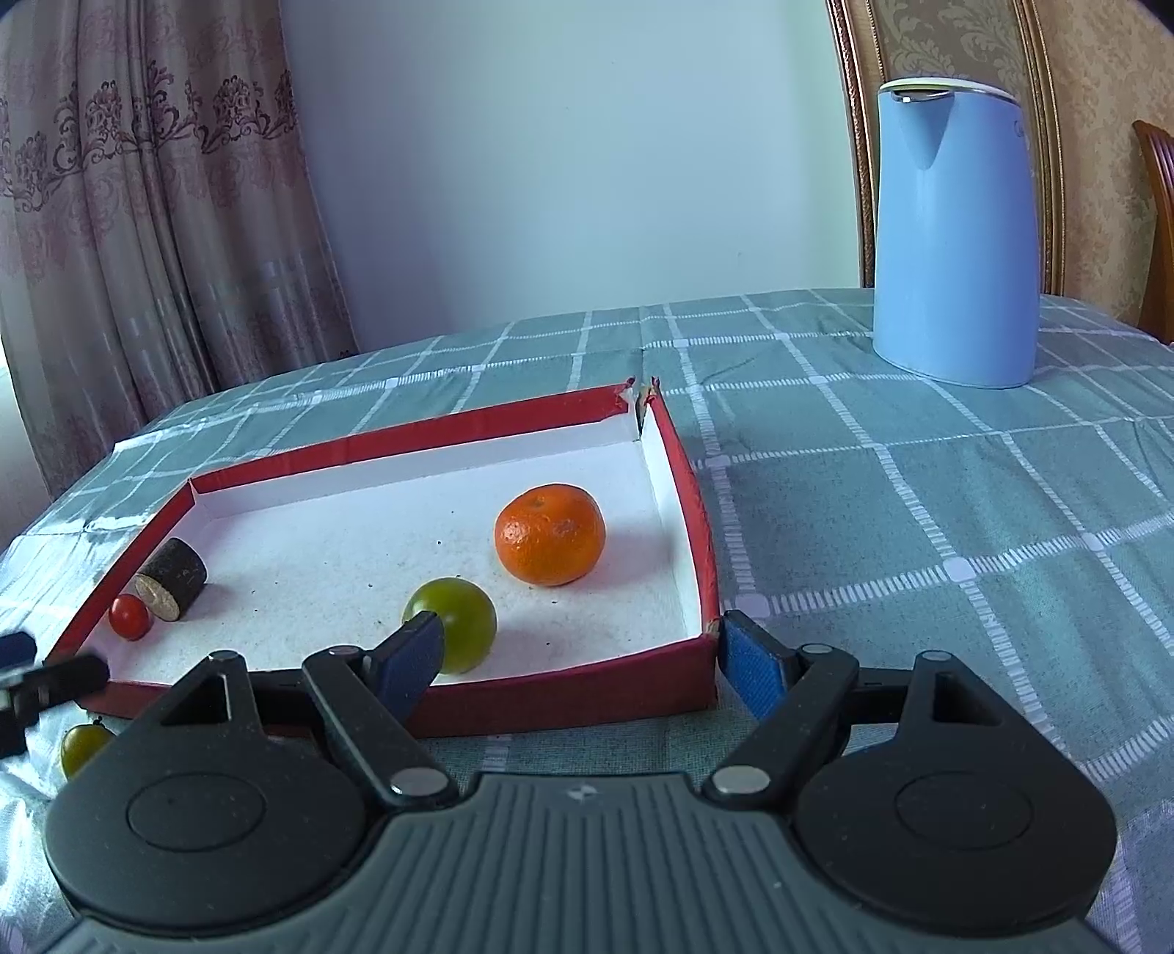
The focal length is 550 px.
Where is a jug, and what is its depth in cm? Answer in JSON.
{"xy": [955, 316], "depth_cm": 31.3}
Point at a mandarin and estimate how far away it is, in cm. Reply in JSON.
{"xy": [548, 534], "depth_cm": 20.9}
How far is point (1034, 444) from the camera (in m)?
0.244
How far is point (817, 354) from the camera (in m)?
0.405
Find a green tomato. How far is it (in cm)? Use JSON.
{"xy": [467, 614], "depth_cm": 18.0}
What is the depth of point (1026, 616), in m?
0.155
